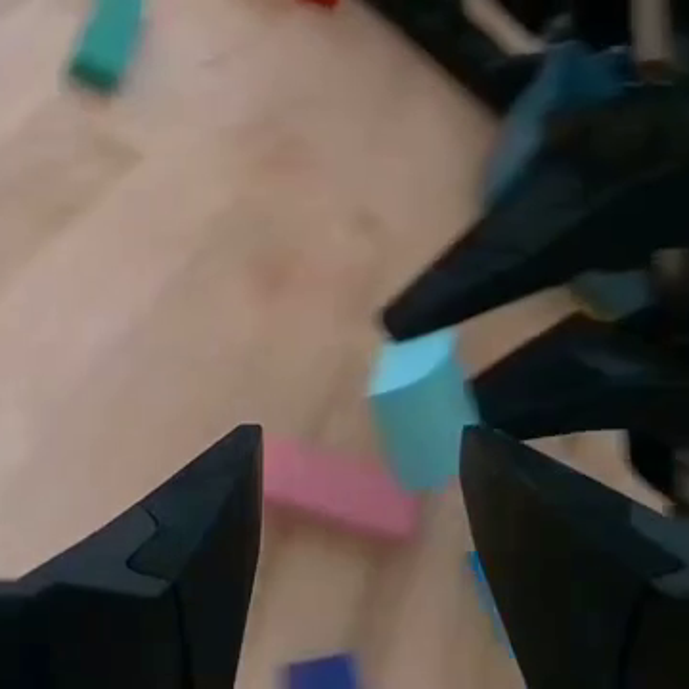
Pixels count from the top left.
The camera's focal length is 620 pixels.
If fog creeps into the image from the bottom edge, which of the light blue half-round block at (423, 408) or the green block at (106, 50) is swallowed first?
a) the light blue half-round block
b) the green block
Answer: a
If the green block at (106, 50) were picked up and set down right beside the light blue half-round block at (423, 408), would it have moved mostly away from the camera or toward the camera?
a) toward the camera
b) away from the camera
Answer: a
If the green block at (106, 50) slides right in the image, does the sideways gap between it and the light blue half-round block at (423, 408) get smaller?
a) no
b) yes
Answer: b
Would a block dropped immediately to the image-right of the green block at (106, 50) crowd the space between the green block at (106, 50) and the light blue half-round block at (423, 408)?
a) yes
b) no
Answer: a
